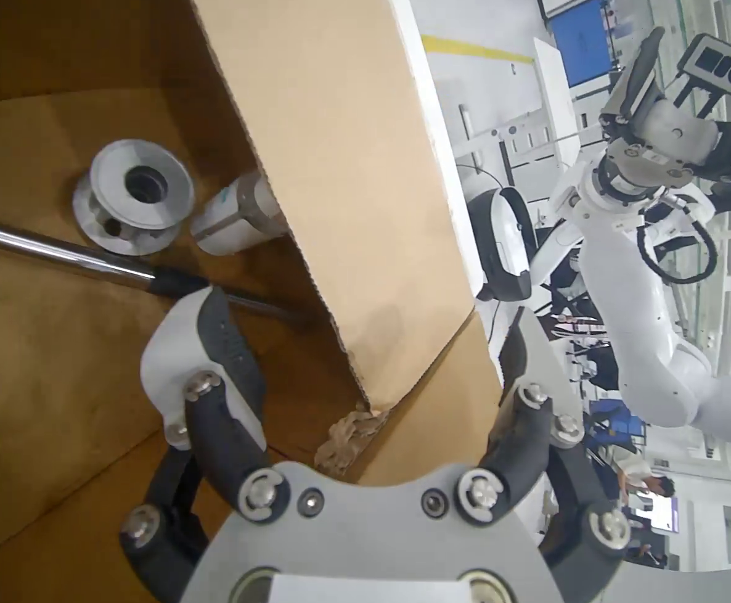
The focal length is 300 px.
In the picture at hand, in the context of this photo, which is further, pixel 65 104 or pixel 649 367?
pixel 649 367

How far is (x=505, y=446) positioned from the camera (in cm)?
7.0

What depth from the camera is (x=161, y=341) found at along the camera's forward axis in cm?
8.3

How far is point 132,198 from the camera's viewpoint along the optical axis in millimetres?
141

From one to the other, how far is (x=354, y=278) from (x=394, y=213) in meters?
0.046

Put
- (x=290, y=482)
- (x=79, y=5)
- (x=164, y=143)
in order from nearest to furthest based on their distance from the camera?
(x=290, y=482) → (x=79, y=5) → (x=164, y=143)

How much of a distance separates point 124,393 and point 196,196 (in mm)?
145

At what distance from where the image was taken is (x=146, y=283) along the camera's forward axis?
0.189 meters

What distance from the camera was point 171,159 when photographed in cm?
15.2

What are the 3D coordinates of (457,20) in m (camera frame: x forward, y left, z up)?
(2.005, -0.669, 2.076)

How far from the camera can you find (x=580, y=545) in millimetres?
57

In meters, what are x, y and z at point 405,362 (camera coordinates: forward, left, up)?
(0.153, -0.021, -0.032)

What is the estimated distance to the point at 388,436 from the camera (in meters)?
0.137

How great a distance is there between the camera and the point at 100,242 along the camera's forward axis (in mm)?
171

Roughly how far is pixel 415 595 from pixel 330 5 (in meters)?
0.197

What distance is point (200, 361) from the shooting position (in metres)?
0.081

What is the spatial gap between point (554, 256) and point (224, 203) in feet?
6.376

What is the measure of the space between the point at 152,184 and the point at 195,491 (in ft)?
0.492

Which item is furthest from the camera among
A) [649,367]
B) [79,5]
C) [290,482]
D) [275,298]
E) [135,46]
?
[649,367]

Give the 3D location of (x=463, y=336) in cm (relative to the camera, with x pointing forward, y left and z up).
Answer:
(19.3, -6.5, -2.3)

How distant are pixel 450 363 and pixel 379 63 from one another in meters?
0.170

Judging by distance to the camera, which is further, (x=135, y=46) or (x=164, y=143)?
(x=164, y=143)

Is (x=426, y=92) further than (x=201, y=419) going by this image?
Yes
